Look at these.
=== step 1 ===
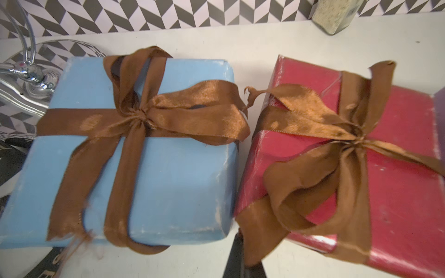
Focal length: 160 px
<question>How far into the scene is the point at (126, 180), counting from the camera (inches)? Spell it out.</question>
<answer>Four inches</answer>
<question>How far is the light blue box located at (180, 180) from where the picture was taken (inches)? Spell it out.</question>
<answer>Four inches</answer>
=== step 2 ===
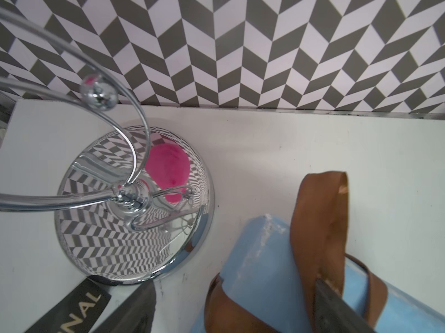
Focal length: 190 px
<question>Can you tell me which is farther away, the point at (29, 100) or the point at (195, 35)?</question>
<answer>The point at (29, 100)</answer>
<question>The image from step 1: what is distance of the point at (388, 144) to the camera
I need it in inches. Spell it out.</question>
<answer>Four inches</answer>
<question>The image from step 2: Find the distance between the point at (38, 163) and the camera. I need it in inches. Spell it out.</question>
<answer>Eight inches</answer>
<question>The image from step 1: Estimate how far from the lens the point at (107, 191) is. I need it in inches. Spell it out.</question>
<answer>Four inches</answer>
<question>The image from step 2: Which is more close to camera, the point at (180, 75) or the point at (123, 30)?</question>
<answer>The point at (123, 30)</answer>
